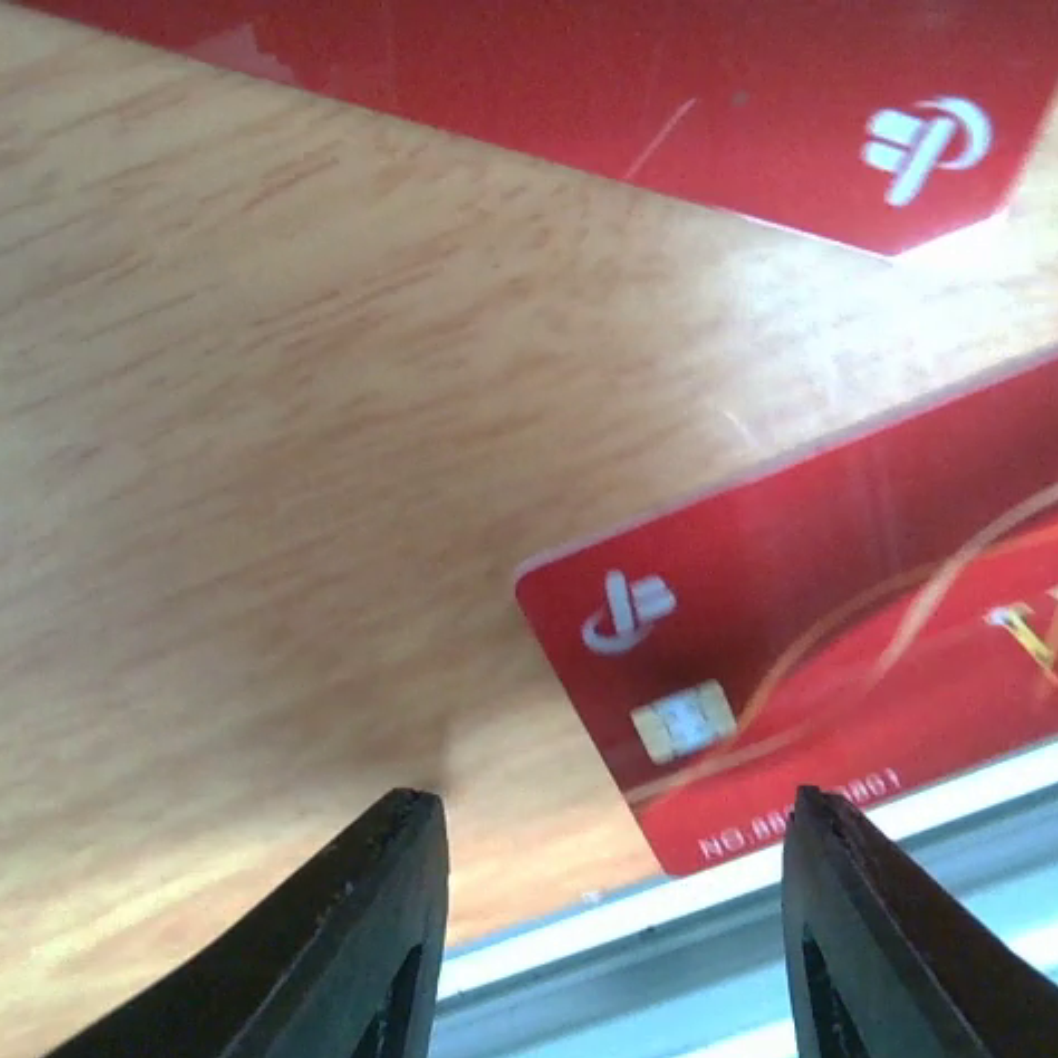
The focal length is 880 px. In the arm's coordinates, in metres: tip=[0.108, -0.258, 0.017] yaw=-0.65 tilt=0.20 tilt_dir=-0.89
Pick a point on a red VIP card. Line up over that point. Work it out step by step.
Red VIP card: pixel (871, 123)
Going straight down, the gripper lands at: (598, 771)
Offset right in the image ~ 0.023 m
Offset up in the image ~ 0.070 m
Image right, in the arm's axes = (cos(yaw), sin(yaw)) = (cos(-0.65), sin(-0.65)) = (0.796, -0.605)
Image up, in the arm's axes = (-sin(yaw), cos(yaw)) = (0.605, 0.796)
Move = offset right * image right + offset up * image up = 0.023 * (0.796, -0.605) + 0.070 * (0.605, 0.796) = (0.061, 0.042) m
Goal = tip + move = (0.108, -0.258) + (0.061, 0.042) = (0.169, -0.216) m
Length of the move = sqrt(0.061**2 + 0.042**2) = 0.074 m
Lined up before moving (within 0.02 m)? 0.074 >= 0.02, so no
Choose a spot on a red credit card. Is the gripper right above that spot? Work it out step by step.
Red credit card: pixel (1045, 547)
Going straight down, the gripper lands at: (598, 771)
Offset right in the image ~ 0.050 m
Offset up in the image ~ 0.027 m
Image right, in the arm's axes = (cos(yaw), sin(yaw)) = (cos(-0.65), sin(-0.65)) = (0.796, -0.605)
Image up, in the arm's axes = (-sin(yaw), cos(yaw)) = (0.605, 0.796)
Move = offset right * image right + offset up * image up = 0.050 * (0.796, -0.605) + 0.027 * (0.605, 0.796) = (0.056, -0.009) m
Goal = tip + move = (0.108, -0.258) + (0.056, -0.009) = (0.164, -0.267) m
Length of the move = sqrt(0.056**2 + (-0.009)**2) = 0.057 m
Lined up (within 0.02 m)? 0.057 >= 0.02, so no
